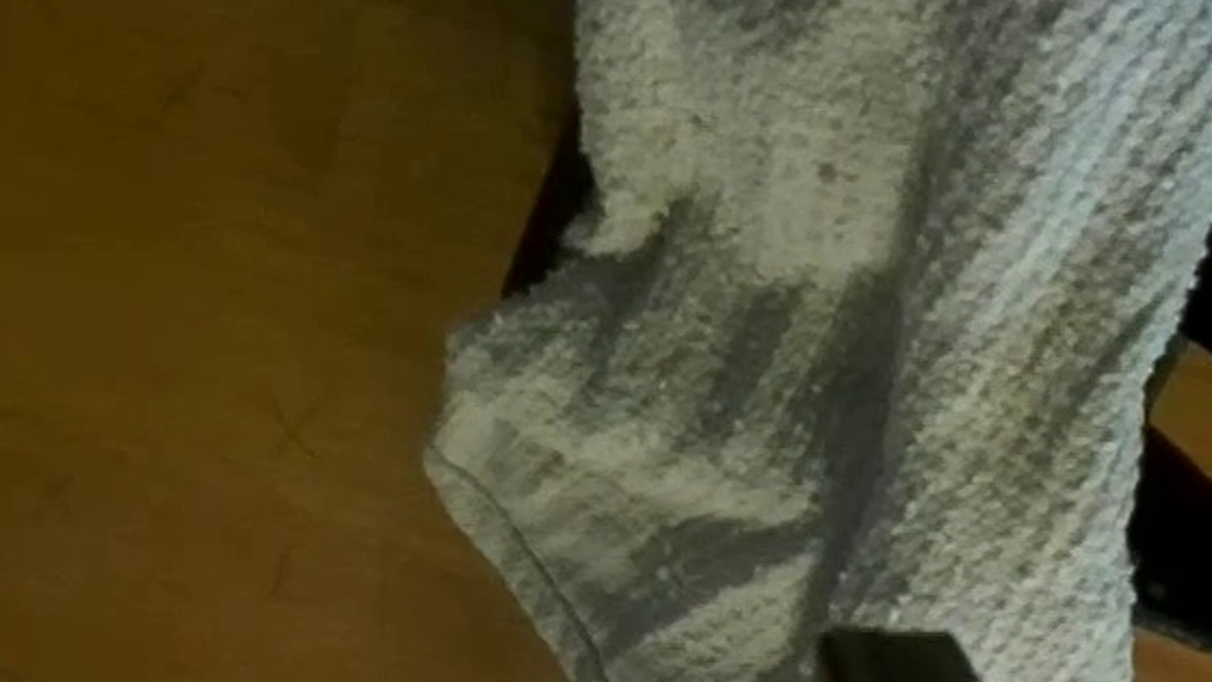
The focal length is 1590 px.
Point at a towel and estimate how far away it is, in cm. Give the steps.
Location: (786, 427)
Edge pixels: (594, 199), (1178, 315)
Apparent span = sqrt((1178 - 594)^2 + (315 - 199)^2) = 595 px
Actual span: about 9.3 cm
Depth = focal length * actual span / apparent span = 1590 * 9.3 / 595 = 24.9 cm
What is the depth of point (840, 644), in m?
0.164
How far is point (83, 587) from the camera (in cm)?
42.6
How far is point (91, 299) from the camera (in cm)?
40.1
